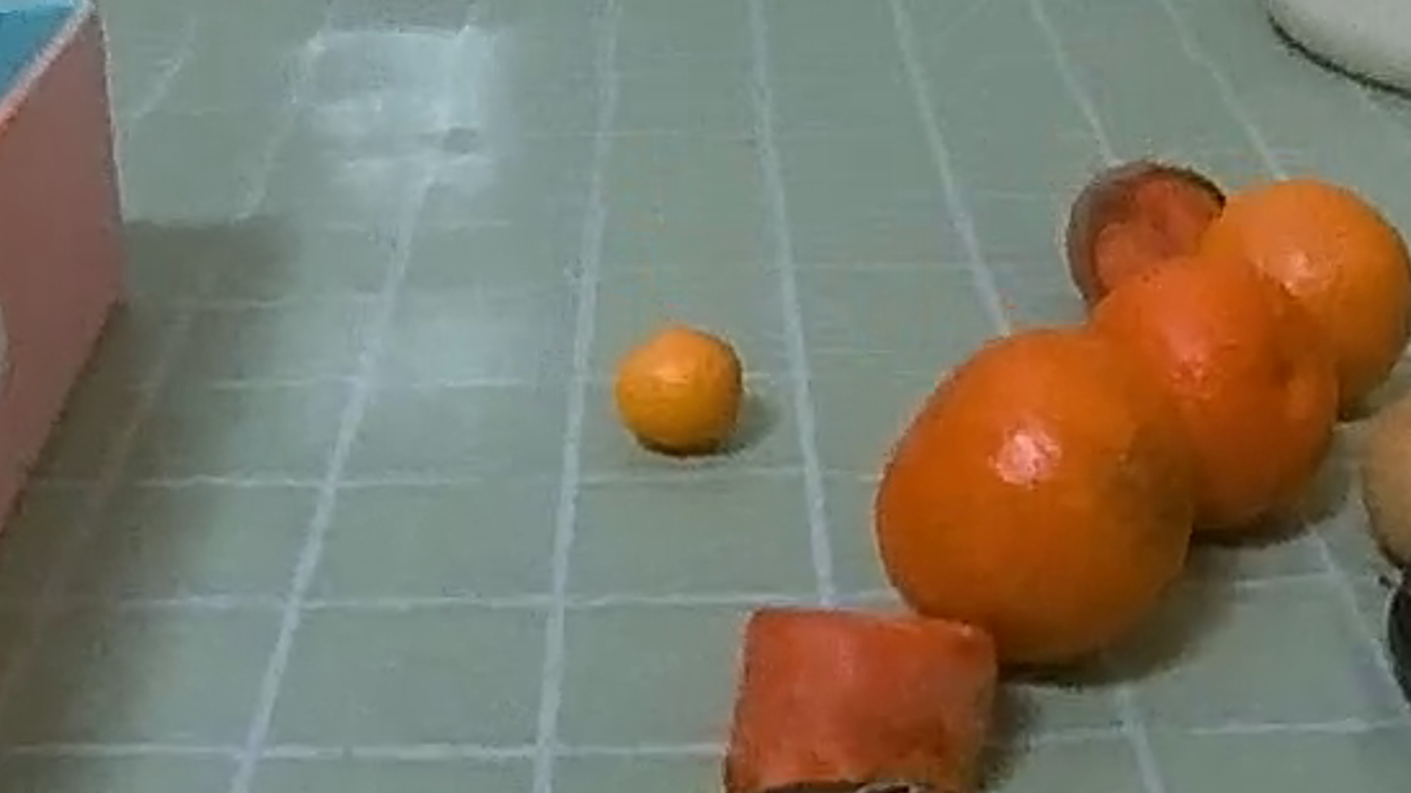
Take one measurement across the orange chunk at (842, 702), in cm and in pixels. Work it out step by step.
Real size ~ 3.1 cm
Opposite edges: (735, 702), (1000, 702)
Size in pixels = 1000 - 735 = 265 px
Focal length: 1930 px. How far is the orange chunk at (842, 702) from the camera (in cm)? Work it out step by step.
Distance = focal length * real size / size in pixels = 1930 * 3.1 / 265 = 22.6 cm
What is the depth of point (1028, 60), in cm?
47.5
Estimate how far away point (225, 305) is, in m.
0.349
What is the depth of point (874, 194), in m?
0.397
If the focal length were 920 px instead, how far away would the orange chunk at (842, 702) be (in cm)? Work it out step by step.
Distance = focal length * real size / size in pixels = 920 * 3.1 / 265 = 10.8 cm
